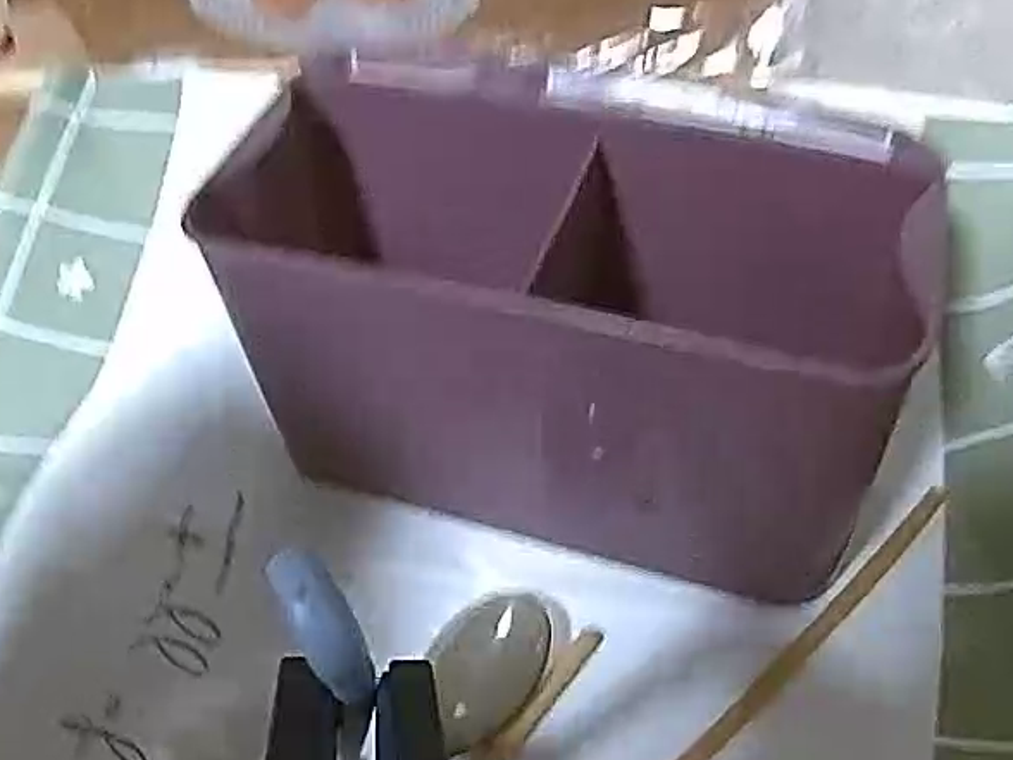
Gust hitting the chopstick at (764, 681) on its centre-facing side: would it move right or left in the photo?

right

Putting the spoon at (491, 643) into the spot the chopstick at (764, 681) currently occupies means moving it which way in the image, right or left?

right

